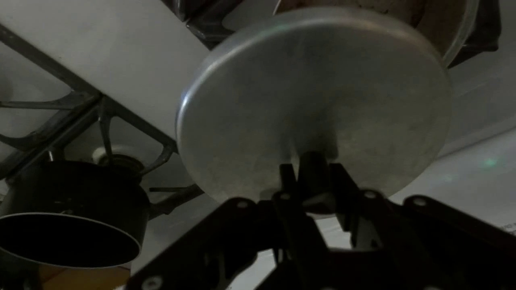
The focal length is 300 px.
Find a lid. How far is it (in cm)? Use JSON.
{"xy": [314, 94], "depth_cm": 14.3}
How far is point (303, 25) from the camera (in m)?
0.12
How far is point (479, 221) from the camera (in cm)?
10.8
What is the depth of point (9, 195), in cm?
36.3
